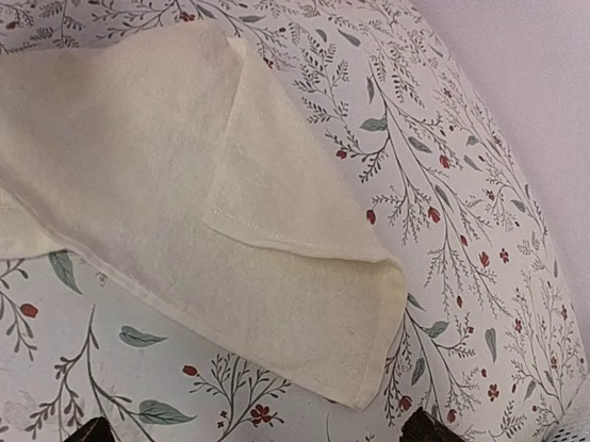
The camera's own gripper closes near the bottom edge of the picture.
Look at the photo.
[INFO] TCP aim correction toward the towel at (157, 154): 66 millimetres left, then 48 millimetres up
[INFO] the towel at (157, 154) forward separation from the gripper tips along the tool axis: 176 millimetres
